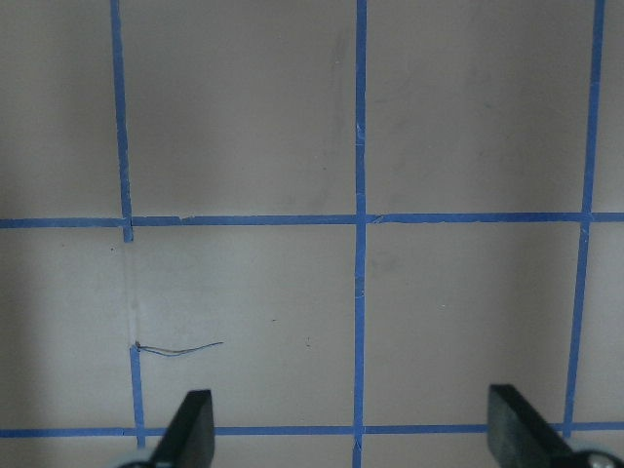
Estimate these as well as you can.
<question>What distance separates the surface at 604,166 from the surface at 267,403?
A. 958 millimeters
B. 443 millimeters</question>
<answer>B.</answer>
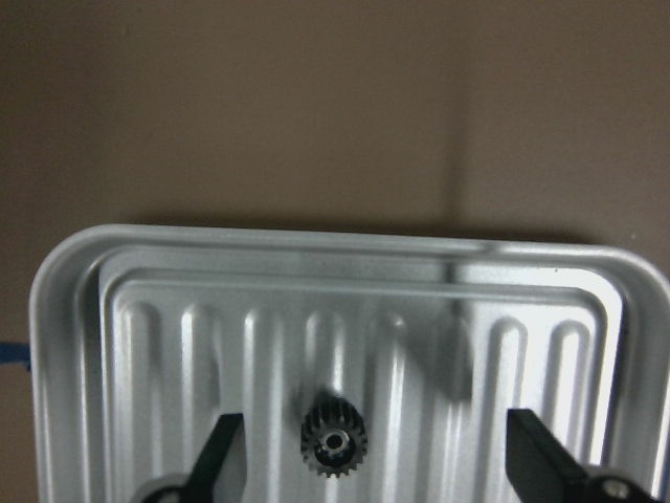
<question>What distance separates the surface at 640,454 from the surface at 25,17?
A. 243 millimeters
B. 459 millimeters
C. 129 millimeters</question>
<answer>A.</answer>
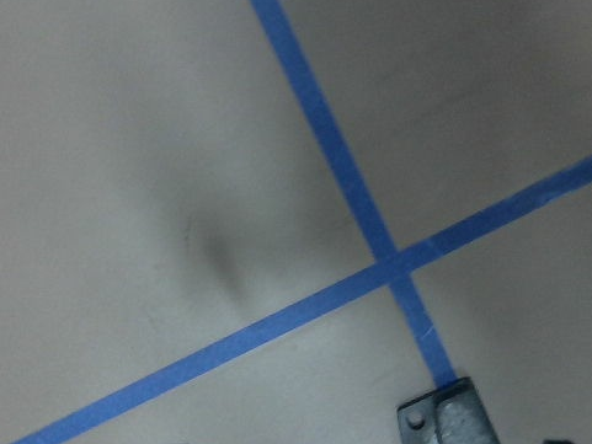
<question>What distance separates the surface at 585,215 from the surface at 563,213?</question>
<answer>9 millimeters</answer>
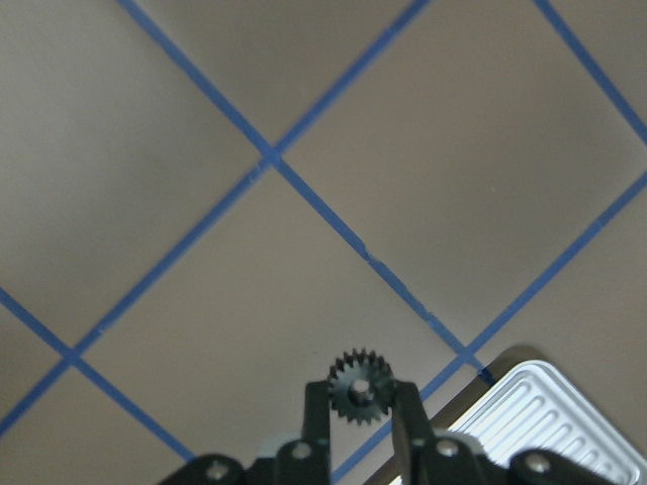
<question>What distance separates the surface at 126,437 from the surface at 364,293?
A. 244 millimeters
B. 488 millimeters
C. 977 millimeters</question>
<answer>A.</answer>
